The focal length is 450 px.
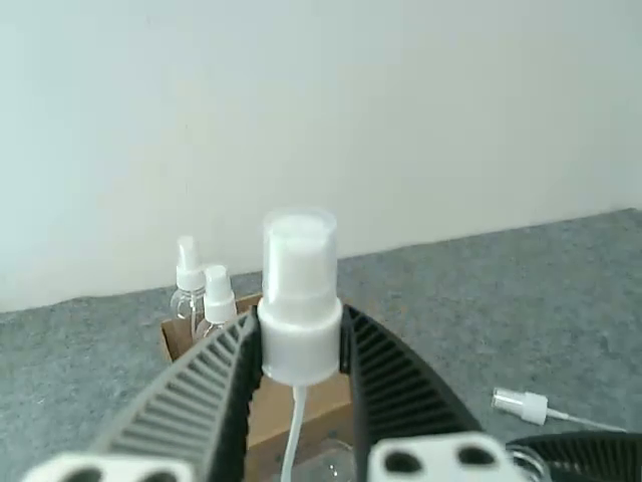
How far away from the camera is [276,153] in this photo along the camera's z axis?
52.8cm

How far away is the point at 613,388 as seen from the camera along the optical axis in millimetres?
428

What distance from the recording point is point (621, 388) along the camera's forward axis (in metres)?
0.427

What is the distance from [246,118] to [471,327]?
338mm

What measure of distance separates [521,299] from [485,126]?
0.763 feet

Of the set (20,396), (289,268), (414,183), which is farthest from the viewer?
(414,183)

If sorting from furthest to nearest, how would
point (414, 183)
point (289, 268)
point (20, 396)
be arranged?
point (414, 183)
point (20, 396)
point (289, 268)

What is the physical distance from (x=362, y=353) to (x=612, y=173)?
0.784 meters

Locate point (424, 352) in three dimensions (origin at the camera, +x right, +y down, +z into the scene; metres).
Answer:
(0.107, 0.112, 0.462)

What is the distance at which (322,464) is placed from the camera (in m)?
0.350

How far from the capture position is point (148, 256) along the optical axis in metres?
0.534

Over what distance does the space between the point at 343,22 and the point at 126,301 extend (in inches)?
15.55

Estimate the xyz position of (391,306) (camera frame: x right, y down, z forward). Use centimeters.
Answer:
(8.4, 7.5, 53.0)

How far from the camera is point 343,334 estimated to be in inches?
4.94

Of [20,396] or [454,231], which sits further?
[454,231]

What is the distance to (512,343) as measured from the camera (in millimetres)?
478

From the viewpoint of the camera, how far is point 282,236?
114 millimetres

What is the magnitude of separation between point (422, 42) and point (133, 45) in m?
0.312

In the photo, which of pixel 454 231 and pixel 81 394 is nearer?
pixel 81 394

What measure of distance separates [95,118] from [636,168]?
795 millimetres

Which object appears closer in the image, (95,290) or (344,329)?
(344,329)

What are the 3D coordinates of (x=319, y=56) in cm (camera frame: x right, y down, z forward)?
(-0.1, -20.2, 49.3)

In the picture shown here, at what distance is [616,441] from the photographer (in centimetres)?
16.5
